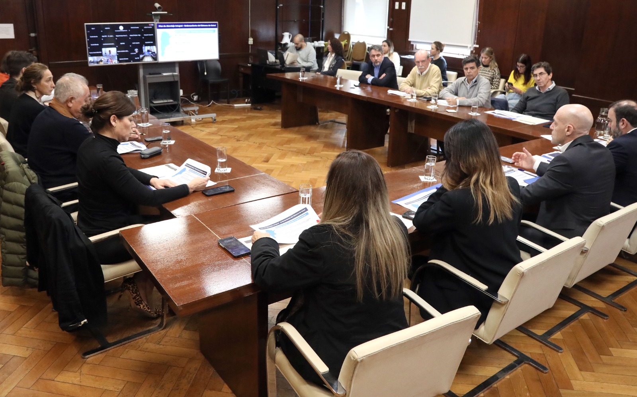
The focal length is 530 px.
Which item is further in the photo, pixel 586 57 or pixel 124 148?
pixel 586 57

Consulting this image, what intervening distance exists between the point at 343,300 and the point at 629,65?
18.0 feet

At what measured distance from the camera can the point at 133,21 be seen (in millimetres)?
8109

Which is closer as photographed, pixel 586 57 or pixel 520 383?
pixel 520 383

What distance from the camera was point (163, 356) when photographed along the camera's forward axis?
269 centimetres

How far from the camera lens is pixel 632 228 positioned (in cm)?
318

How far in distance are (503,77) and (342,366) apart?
7516 millimetres

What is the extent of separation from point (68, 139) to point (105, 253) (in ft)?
3.23

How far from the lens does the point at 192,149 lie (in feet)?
12.0

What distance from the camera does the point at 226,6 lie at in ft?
29.4

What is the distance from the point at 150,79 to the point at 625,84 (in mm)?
5902

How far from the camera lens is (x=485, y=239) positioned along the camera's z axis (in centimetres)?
227

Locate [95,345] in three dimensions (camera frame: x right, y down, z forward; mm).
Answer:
(-1161, 765, 2764)

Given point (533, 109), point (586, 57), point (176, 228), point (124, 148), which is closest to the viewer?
point (176, 228)

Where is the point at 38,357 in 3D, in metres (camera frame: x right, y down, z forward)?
(-1.40, 0.79, 2.65)

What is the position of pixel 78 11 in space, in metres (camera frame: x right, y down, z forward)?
(-3.42, -2.66, 7.56)

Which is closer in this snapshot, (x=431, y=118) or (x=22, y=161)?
(x=22, y=161)

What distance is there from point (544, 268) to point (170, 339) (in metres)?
1.89

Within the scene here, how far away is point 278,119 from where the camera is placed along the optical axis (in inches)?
319

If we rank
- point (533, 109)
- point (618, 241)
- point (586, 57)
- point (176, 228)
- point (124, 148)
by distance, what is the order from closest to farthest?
point (176, 228) → point (618, 241) → point (124, 148) → point (533, 109) → point (586, 57)

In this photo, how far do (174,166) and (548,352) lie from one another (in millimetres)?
2380

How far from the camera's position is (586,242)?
8.48 ft

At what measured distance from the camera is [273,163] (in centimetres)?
584
